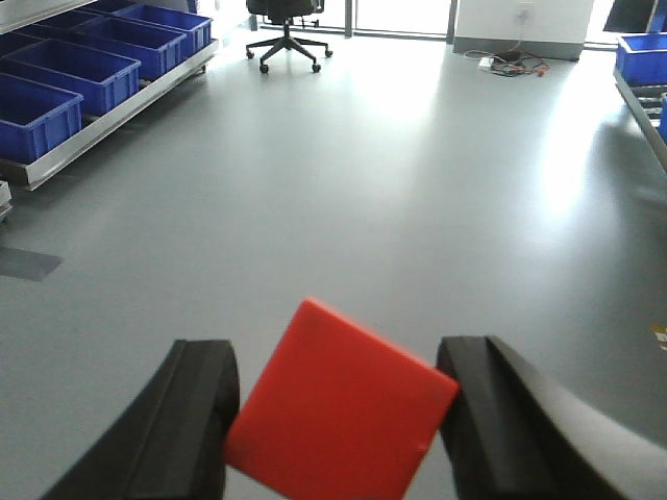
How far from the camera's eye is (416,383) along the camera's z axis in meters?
0.102

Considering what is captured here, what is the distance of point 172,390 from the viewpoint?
0.096 meters

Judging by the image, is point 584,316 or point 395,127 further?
point 395,127

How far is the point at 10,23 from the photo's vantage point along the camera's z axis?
5.716 feet

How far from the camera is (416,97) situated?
3.099m

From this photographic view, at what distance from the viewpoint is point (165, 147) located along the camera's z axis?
2543 millimetres

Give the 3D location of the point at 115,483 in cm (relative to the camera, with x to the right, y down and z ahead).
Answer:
(-3.1, 3.6, 7.4)

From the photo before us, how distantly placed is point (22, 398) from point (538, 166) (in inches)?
84.17

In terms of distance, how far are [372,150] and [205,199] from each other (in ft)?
2.782

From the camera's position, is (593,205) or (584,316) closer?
(584,316)

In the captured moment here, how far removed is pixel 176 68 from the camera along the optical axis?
2.850 metres

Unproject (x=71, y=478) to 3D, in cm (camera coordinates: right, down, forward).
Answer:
(-3.7, 3.5, 7.4)

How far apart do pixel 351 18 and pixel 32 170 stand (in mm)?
2971

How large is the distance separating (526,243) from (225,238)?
3.588ft

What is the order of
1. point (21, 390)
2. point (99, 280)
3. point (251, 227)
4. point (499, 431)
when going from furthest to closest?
1. point (251, 227)
2. point (99, 280)
3. point (21, 390)
4. point (499, 431)

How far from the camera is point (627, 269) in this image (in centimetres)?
173.8

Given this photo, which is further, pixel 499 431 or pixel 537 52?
pixel 537 52

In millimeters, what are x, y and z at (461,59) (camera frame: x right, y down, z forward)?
(909, -1229, 3702)

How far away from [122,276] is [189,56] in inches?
67.62

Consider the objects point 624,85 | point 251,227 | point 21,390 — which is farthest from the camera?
point 624,85

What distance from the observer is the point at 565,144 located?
100.25 inches

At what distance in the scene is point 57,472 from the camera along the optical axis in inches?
45.12

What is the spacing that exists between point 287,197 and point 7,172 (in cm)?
103.3
